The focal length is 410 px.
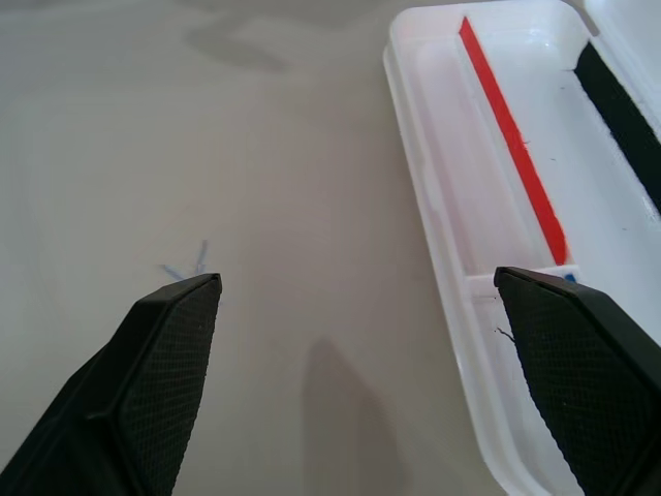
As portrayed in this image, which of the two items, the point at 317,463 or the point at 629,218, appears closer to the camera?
the point at 317,463

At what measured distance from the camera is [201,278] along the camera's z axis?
3.81 inches

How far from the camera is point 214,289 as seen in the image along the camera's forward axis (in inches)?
3.87

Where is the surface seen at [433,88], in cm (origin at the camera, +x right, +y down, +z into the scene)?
(5.2, -7.6, 19.2)

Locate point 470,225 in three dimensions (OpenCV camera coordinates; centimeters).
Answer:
(5.6, -0.9, 15.5)

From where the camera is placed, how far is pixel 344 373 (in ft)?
0.440

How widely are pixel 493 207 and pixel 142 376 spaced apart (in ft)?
0.465

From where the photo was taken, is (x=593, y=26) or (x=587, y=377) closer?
(x=587, y=377)

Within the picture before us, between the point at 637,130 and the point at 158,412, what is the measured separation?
0.654 ft

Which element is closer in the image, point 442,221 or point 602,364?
point 602,364

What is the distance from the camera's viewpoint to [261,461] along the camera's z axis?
0.124m

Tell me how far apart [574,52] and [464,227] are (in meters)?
0.114

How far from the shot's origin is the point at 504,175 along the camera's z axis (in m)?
0.170

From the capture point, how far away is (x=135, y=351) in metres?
0.063

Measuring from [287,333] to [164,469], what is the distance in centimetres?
7.5

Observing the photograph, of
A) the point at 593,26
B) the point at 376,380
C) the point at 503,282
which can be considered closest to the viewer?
the point at 503,282

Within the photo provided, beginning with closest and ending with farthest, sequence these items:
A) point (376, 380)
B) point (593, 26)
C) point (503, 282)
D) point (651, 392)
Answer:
point (651, 392) → point (503, 282) → point (376, 380) → point (593, 26)

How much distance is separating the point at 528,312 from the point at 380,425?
6.3 cm

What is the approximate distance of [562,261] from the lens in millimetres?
146

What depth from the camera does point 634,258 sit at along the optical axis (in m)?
0.152

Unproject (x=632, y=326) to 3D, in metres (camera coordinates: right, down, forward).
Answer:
(0.051, 0.013, 0.067)

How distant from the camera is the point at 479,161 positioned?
173 millimetres

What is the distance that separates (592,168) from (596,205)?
0.018 metres
